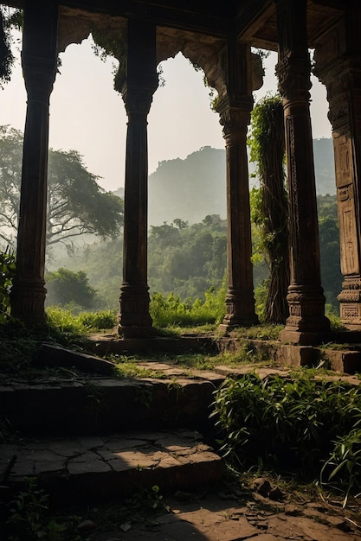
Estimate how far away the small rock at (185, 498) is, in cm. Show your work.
Opposite edges: (174, 495), (194, 499)
True span: about 13.4 cm
Span in the image = sqrt((194 - 174)^2 + (499 - 495)^2) = 20 px
Focal length: about 420 px
Distance from the camera = focal length * true span / span in the image = 420 * 13.4 / 20 = 281.4 cm
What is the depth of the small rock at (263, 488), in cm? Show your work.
Opposite edges: (253, 482), (270, 491)
True span: about 14.0 cm
Span in the image = sqrt((270 - 253)^2 + (491 - 482)^2) = 19 px
Distance from the camera = focal length * true span / span in the image = 420 * 14.0 / 19 = 309.5 cm
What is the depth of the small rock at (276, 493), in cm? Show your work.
Opposite edges: (268, 495), (285, 495)
True span: about 11.6 cm
Span in the image = 285 - 268 = 17 px
Distance from the camera = focal length * true span / span in the image = 420 * 11.6 / 17 = 286.6 cm
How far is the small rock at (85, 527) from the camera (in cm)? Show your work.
Opposite edges: (77, 529), (96, 523)
True span: about 10.7 cm
Span in the image = sqrt((96 - 77)^2 + (529 - 523)^2) = 20 px
Distance from the camera = focal length * true span / span in the image = 420 * 10.7 / 20 = 224.7 cm
